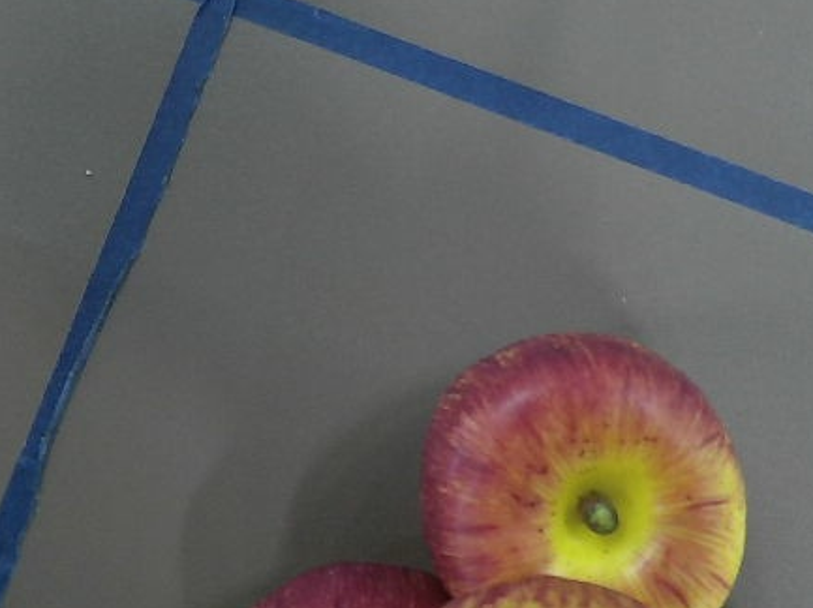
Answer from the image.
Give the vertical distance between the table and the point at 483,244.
0.0 cm

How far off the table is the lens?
23.2 cm

